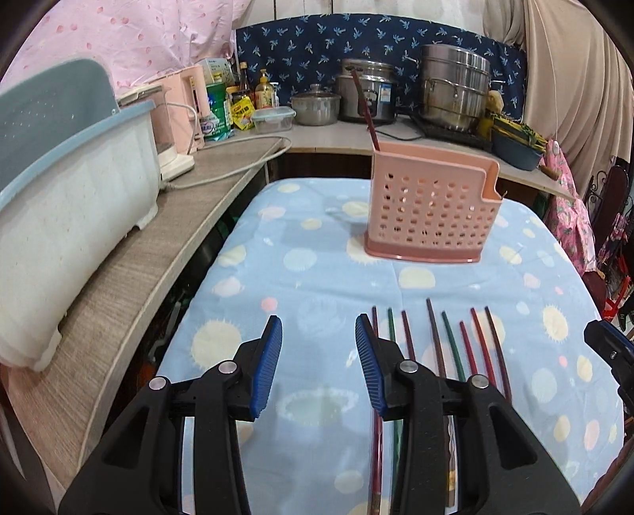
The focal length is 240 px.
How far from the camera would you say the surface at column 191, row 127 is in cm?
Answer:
about 51.9 cm
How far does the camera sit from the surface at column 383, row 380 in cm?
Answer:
about 7.3 cm
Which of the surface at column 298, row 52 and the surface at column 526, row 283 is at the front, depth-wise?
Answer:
the surface at column 526, row 283
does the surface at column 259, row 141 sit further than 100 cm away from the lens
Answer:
nope
